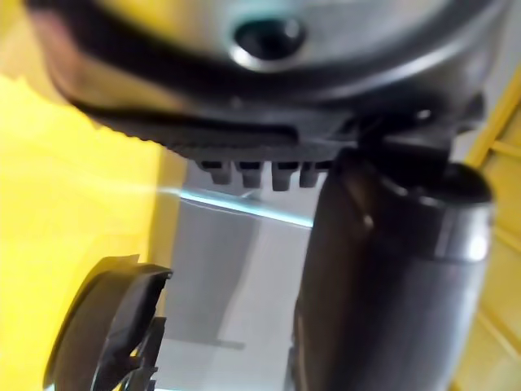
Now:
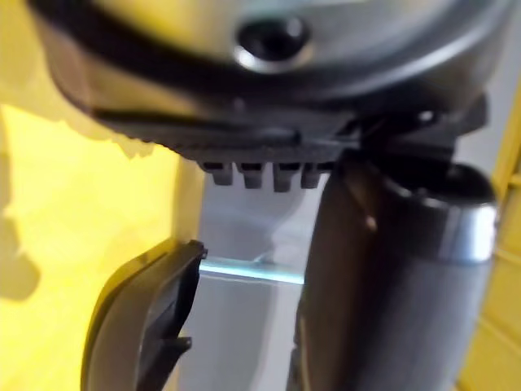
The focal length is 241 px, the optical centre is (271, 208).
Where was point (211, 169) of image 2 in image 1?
on the gripper
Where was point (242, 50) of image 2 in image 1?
moved
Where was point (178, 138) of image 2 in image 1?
on the gripper
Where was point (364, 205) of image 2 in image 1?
on the gripper
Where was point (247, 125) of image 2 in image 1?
on the gripper
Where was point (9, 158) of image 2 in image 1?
out of view
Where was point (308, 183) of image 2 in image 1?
on the gripper
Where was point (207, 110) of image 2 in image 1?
on the gripper
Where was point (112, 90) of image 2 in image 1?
on the gripper
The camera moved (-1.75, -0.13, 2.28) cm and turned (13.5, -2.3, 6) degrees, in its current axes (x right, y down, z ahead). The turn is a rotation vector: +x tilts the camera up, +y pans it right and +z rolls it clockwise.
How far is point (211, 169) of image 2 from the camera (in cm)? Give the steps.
In image 1: it moves with the camera, so can't triangulate
Depth ≈ 10.7 cm
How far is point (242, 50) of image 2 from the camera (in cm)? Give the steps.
In image 1: it moved, so can't triangulate
Depth ≈ 4.2 cm
